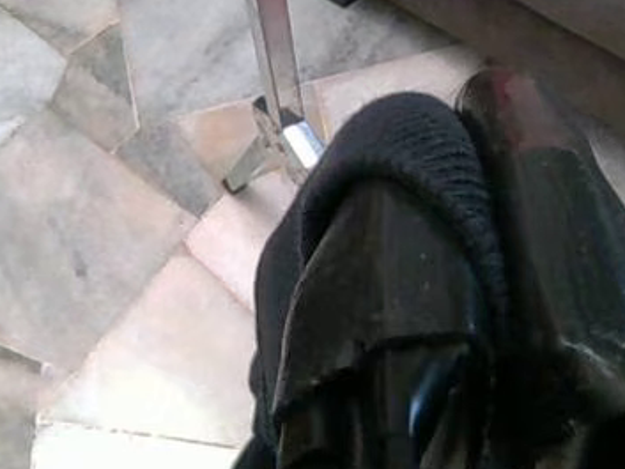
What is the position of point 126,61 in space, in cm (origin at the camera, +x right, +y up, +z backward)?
(-27.1, 25.6, -105.1)

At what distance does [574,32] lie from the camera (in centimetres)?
70.5

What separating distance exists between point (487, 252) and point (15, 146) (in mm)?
1022

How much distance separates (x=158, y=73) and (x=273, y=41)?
618mm

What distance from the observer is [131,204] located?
0.921m

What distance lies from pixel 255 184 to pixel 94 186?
0.208m

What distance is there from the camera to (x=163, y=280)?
861mm

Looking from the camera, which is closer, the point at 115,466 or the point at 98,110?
the point at 115,466

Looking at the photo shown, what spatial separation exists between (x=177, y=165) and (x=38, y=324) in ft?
0.827

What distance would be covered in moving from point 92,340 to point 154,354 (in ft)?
0.244

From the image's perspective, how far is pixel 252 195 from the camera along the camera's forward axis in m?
0.910

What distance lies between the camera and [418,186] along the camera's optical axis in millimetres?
64

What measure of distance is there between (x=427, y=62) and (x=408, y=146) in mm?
970

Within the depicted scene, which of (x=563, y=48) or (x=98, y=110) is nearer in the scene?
(x=563, y=48)

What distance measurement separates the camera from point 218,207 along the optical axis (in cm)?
90.4

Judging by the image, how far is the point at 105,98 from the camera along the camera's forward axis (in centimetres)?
101.6

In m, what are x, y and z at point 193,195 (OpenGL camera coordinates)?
(-0.148, 0.051, -0.917)

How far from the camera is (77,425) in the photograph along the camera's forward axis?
78.9 centimetres

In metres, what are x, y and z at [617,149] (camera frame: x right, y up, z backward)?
(0.391, 0.109, -0.889)

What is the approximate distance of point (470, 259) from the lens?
0.063m
